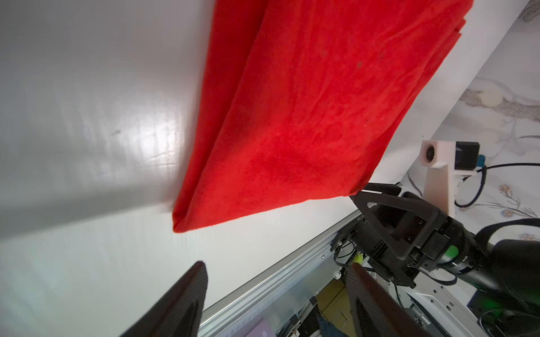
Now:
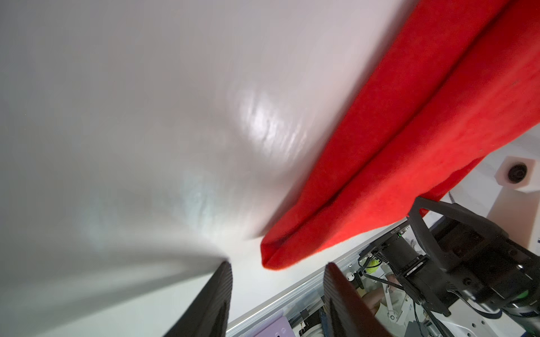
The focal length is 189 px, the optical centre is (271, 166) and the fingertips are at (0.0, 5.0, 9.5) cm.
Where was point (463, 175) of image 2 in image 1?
[380, 153]
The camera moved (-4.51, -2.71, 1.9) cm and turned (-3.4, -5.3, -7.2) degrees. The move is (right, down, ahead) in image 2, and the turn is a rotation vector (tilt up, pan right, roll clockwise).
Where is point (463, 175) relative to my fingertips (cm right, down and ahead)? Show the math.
Same point in image 1: (380, 153)
Lens distortion: small
With the camera's turn undone = (380, 153) rotated by (3.4, 5.3, 7.2) degrees = (407, 156)
Disparity in x = 407 - 463 = -56 px
Pixels from centre = 407 - 271 = 136 px
Depth = (focal length · move right - pixels from centre · move ahead) / disparity = (189 · (-4.51) - 136 · 1.9) / (-56) = (-852.39 - 258.4) / (-56) = -1110.79 / (-56) = 19.8 cm
Right of the camera = (x - centre x) · depth / focal length = (463 - 271) · 19.8 / 189 = 20.1 cm
Down from the camera = (y - centre y) · depth / focal length = (175 - 166) · 19.8 / 189 = 0.9 cm
From the fingertips = (right, down, depth) - fingertips = (20.1, 0.9, 19.8) - (0.0, 5.0, 9.5) = (20.1, -4.1, 10.3) cm
Between the fingers? no
